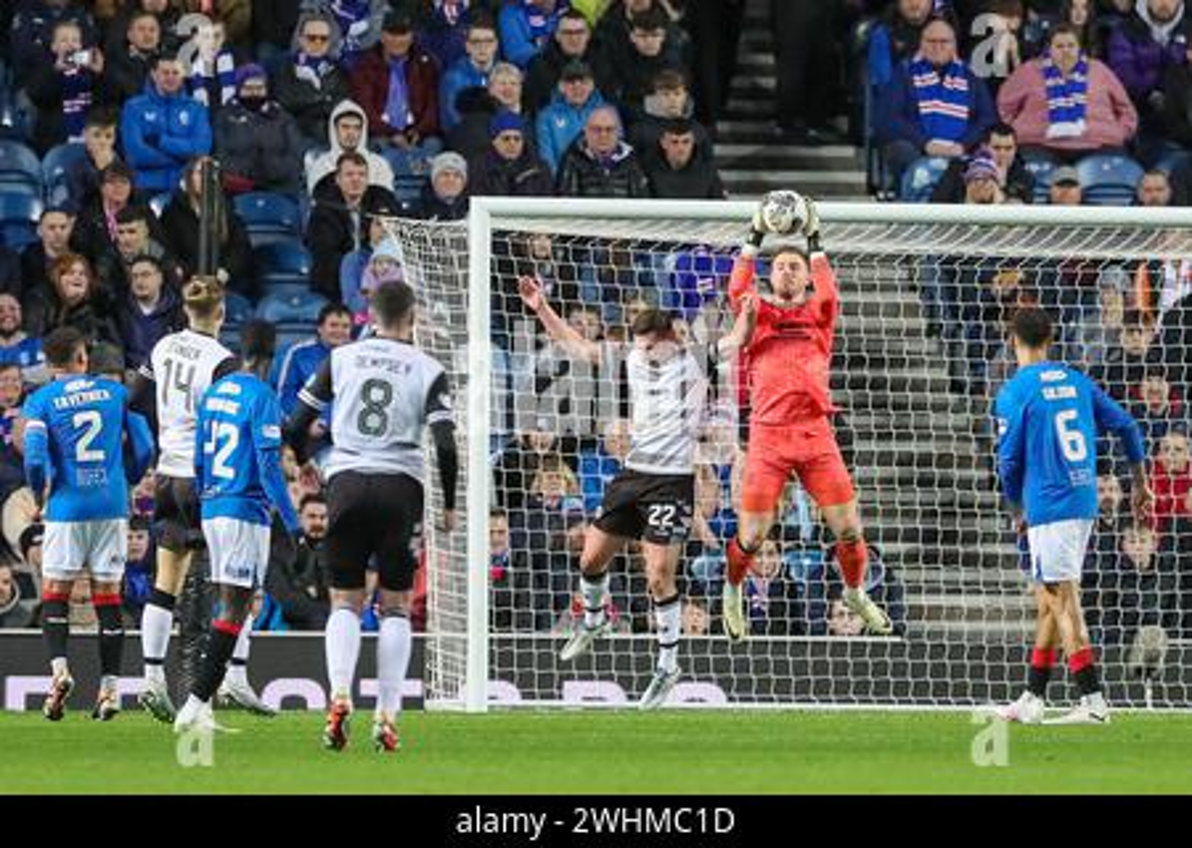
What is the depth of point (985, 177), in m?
21.828
